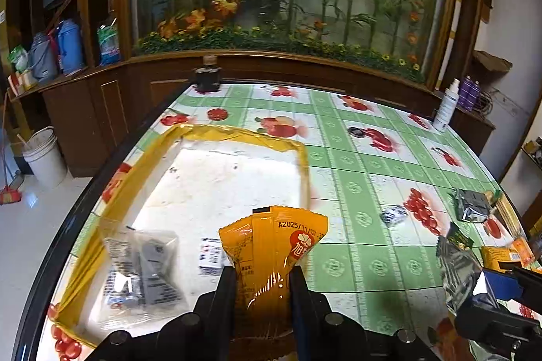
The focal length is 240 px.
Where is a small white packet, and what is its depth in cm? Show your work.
Location: (210, 257)
Edge pixels: (211, 275), (213, 238)
Size in the image = √((213 − 211)² + (275 − 238)²) = 37 px
Real size ≈ 3.5 cm
Distance from the camera = focal length × real size / size in the image = 240 × 3.5 / 37 = 22.7 cm
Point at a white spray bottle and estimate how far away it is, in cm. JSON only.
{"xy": [446, 104], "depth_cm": 49.5}
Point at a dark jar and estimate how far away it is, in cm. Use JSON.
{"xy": [206, 77], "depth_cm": 51.2}
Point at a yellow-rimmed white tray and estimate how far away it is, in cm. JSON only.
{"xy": [234, 136], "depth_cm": 32.4}
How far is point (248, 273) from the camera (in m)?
0.104
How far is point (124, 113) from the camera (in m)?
1.216
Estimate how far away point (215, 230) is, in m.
0.251
